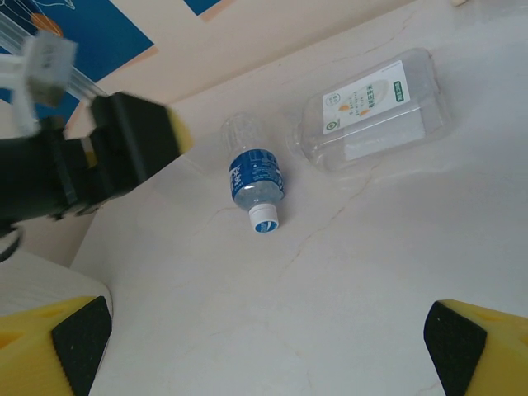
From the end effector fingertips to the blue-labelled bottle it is 27 cm.
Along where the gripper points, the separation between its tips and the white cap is 24 cm.
